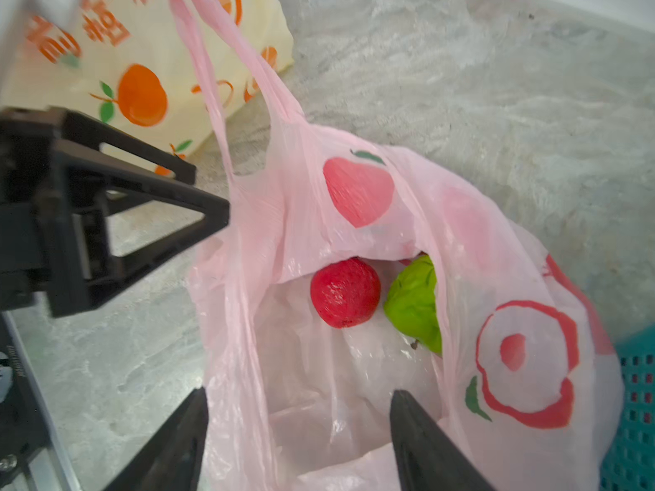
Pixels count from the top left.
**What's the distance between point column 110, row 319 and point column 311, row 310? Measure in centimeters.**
Somewhere around 23.3 centimeters.

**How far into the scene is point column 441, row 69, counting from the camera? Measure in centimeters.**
36.8 centimeters, roughly.

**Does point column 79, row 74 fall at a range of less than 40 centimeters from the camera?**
yes

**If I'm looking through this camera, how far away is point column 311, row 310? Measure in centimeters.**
About 28.2 centimeters.

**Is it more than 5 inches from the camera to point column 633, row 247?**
yes

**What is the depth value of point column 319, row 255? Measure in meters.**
Point column 319, row 255 sits about 0.217 meters away.

